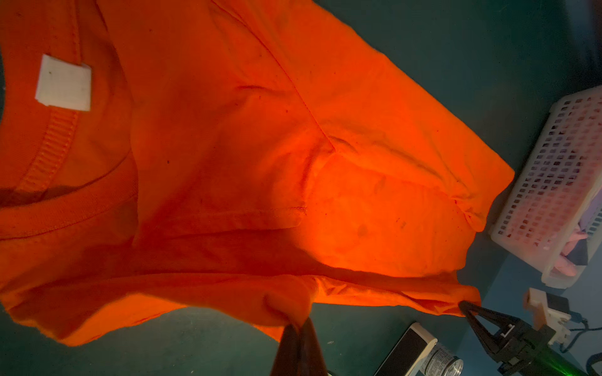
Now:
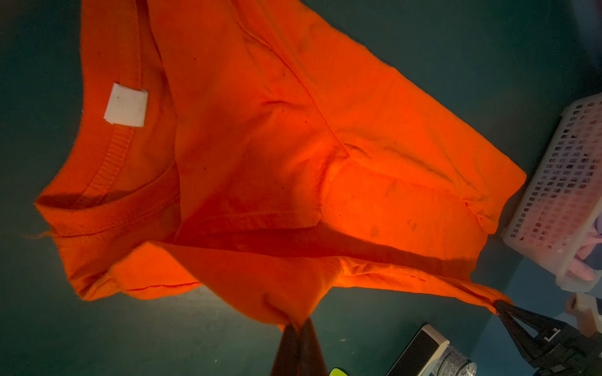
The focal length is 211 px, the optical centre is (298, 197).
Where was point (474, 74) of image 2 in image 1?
[466, 65]
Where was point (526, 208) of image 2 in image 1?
[513, 205]
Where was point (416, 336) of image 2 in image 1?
[404, 335]
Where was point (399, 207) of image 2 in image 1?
[388, 205]
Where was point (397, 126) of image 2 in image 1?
[386, 118]
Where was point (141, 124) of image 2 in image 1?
[87, 108]
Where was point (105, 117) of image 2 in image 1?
[37, 97]
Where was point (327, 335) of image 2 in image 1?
hidden
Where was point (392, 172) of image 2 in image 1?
[380, 168]
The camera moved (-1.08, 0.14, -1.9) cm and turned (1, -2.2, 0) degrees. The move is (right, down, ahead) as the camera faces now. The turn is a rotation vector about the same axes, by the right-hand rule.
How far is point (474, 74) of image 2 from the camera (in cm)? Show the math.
Same point in image 1: (466, 65)
Lens distortion: small, but non-square pixels can throw off triangulation
Depth ≈ 29.1 cm
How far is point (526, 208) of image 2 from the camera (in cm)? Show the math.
Same point in image 1: (513, 205)
Lens distortion: small
Corrected for the turn = (513, 205) rotated by (-1, 2.2, 0) degrees = (530, 209)
Shift in x = 530 - 526 = 4 px, too small to triangulate
Depth ≈ 41.3 cm
